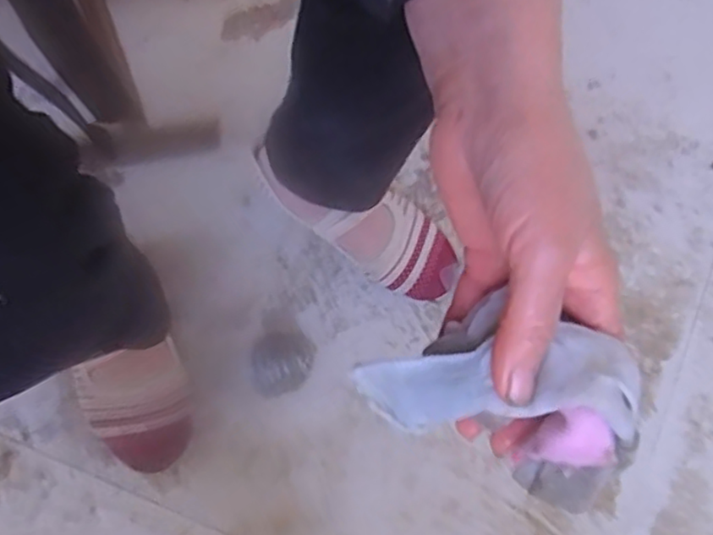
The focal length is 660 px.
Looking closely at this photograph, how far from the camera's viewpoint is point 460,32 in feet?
0.802

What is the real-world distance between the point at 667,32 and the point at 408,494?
2.049ft

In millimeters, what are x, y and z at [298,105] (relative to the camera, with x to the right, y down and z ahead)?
(-40, -126, 552)

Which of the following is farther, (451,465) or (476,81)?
(451,465)

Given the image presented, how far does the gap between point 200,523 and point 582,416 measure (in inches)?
19.40

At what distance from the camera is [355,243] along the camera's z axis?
671 mm

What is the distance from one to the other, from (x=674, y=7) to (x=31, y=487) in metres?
0.869

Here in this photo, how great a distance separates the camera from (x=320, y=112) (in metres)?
0.536

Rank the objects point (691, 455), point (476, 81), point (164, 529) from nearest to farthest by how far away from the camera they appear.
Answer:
1. point (476, 81)
2. point (691, 455)
3. point (164, 529)

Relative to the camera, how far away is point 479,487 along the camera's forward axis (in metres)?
0.597

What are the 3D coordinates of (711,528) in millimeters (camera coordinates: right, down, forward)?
(319, 240, 534)

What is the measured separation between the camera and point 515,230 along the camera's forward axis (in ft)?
0.709

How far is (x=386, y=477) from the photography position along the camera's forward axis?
2.023 feet

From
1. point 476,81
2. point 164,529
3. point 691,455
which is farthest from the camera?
point 164,529

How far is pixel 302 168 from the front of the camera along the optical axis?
1.958 ft

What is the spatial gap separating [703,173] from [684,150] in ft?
0.124

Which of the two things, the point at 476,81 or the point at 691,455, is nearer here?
the point at 476,81

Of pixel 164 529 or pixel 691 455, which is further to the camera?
pixel 164 529

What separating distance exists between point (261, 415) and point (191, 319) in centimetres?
12.2

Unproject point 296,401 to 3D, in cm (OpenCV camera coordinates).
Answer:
(-5.2, 12.9, 65.6)

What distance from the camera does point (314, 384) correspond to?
0.662m

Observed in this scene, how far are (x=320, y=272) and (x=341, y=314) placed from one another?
2.01 inches

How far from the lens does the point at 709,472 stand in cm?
55.4
